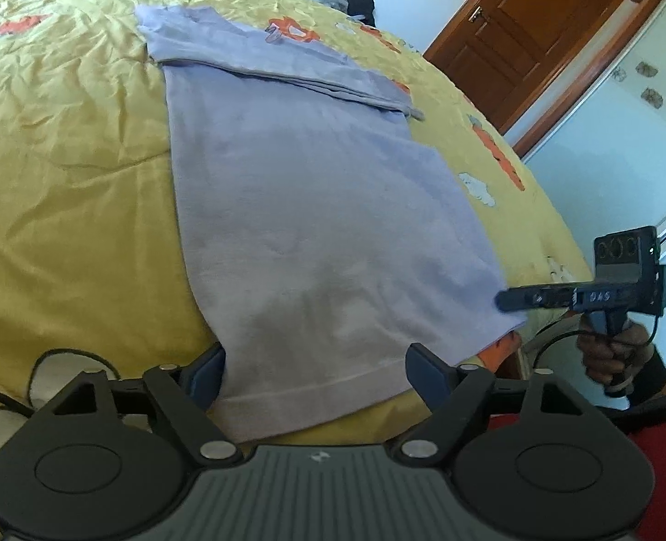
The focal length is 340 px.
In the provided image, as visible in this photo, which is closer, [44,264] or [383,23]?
[44,264]

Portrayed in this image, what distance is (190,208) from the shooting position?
17.9 cm

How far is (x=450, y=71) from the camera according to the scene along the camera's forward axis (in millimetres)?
2023

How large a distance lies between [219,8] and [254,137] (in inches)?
13.91

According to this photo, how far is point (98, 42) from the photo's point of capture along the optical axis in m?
0.214

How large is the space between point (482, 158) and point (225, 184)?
1.648ft

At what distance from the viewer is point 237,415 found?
13.4 centimetres

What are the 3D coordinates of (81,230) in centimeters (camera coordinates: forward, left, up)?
(13.7, 12.5, 2.0)

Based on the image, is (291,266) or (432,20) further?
(432,20)

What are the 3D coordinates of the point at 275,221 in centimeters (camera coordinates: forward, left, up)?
(20.7, 3.5, 3.0)

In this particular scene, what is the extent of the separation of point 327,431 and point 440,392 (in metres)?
0.071

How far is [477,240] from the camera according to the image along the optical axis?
1.086ft

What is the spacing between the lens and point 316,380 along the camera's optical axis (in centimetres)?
16.4

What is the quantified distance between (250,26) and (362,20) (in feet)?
5.442

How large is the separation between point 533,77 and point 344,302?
2.690 m

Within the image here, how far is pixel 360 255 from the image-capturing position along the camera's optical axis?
230mm

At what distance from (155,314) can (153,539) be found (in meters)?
0.122

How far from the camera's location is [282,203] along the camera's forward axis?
0.218 meters

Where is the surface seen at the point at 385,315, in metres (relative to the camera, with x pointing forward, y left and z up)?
(0.213, -0.033, -0.028)

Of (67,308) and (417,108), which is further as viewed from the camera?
(417,108)

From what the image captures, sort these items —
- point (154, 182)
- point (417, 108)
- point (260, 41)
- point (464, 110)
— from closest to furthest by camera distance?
point (154, 182), point (260, 41), point (417, 108), point (464, 110)

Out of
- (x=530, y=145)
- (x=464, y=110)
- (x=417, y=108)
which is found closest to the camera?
(x=417, y=108)

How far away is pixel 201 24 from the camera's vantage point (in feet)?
1.004
